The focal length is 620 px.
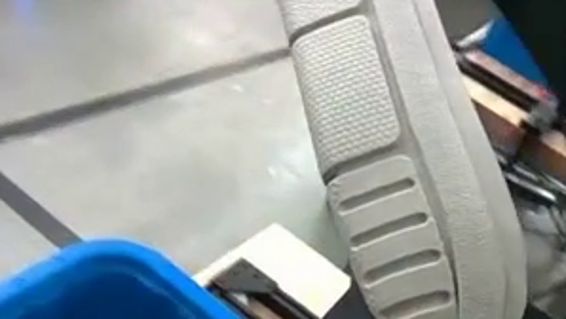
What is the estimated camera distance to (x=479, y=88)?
5.148 feet

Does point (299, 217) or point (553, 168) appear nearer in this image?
point (553, 168)

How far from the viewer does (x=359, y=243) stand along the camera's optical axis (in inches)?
3.19

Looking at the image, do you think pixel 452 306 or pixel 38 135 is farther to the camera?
pixel 38 135

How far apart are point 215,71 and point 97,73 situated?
1.813 ft

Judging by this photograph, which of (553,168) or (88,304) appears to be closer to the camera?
(88,304)

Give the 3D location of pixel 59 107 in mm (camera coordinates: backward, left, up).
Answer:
(-2538, 836, 194)

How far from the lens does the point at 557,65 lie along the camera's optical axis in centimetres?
15.0

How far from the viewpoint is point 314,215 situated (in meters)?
2.408

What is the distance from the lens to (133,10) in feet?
11.054

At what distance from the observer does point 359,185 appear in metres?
0.081

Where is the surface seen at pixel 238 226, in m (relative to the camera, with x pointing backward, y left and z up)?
(-2.246, 0.150, -0.243)

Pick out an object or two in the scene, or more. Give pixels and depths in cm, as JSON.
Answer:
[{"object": "white slide", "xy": [380, 177], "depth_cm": 8.0}]

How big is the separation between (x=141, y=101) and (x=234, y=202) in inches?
26.84

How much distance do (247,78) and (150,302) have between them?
2726 mm

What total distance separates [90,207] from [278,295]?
1.521 m

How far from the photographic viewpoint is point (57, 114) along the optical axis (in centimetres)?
249.8

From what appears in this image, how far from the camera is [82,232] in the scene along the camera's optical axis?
6.692 ft
